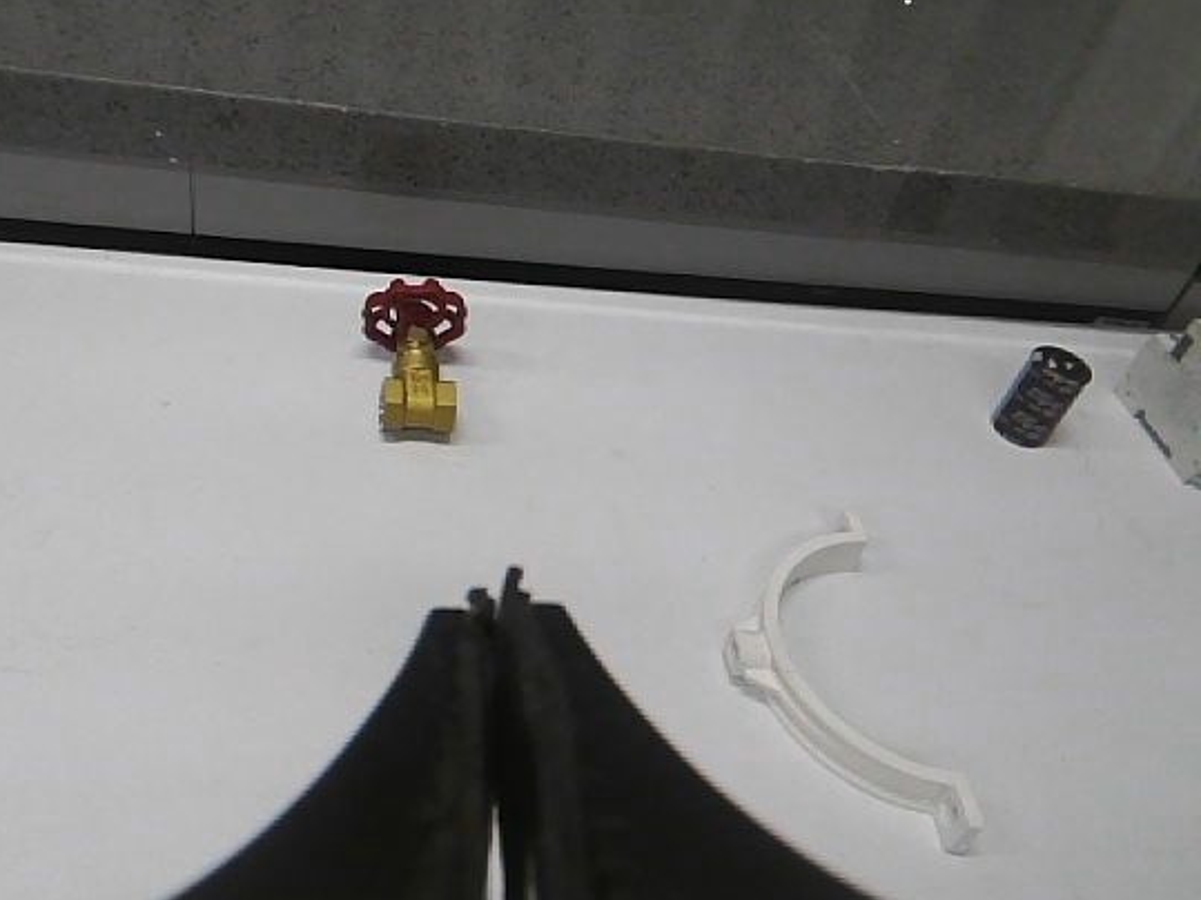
What gripper opening do I need for the black cylinder @ (1055, 375)?
1) 0.9 cm
2) 1.6 cm
3) 2.8 cm
4) 5.1 cm
3

What depth does the camera see the black cylinder @ (1055, 375) at?
1) 118.4 cm
2) 55.4 cm
2

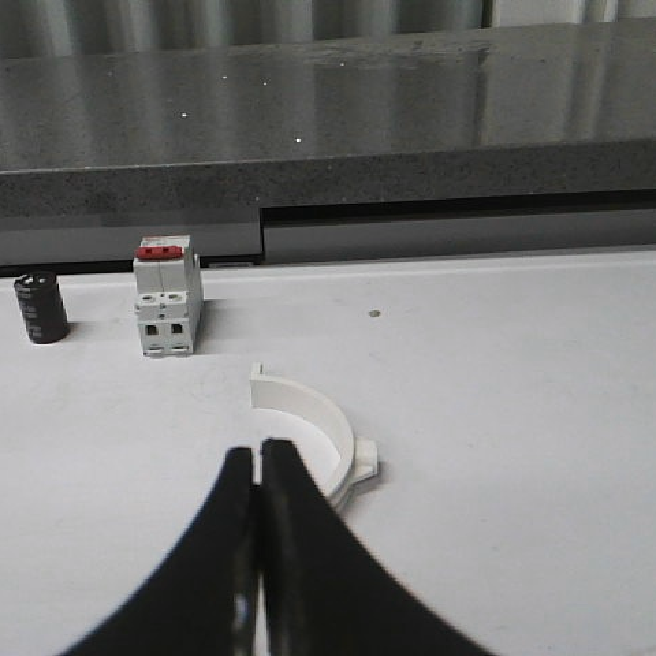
What depth does the camera see the black cylinder @ (38, 297) at?
1) 75.5 cm
2) 47.0 cm
3) 121.4 cm
2

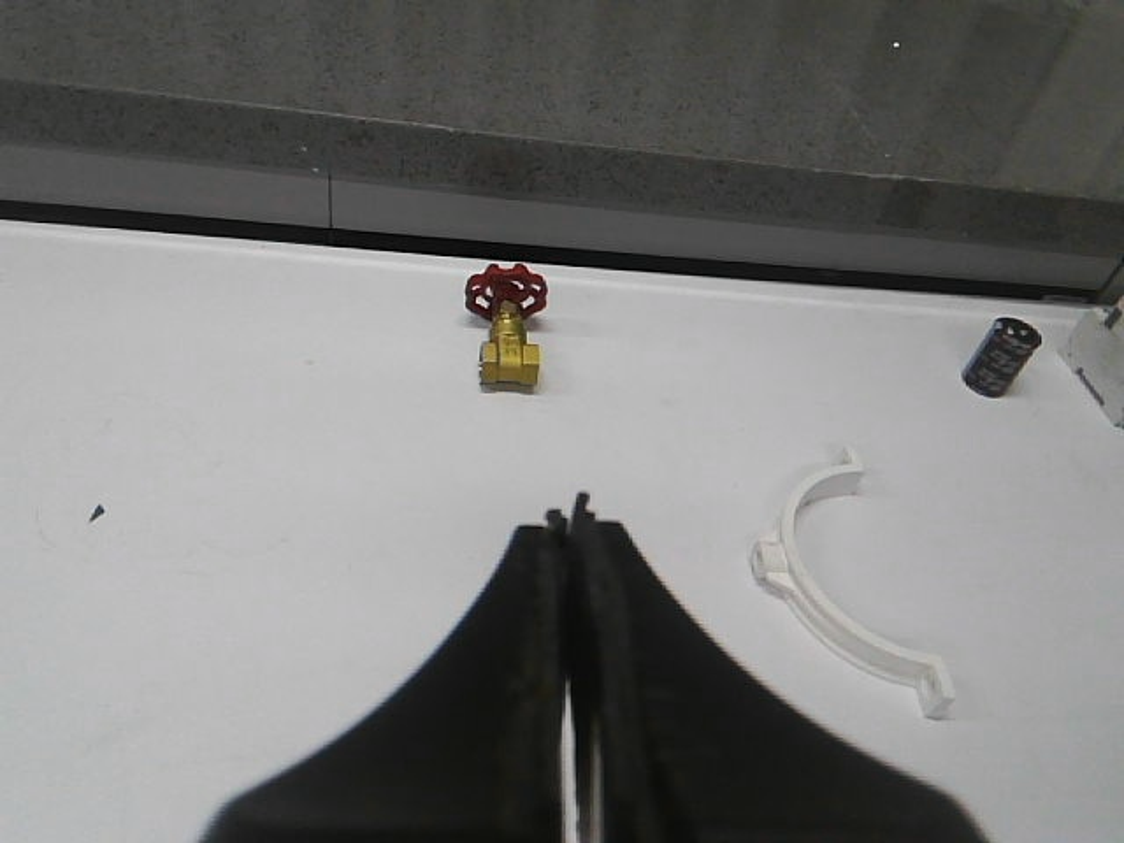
What depth does the camera see the black cylinder @ (1012, 341) at?
1) 108.7 cm
2) 55.4 cm
2

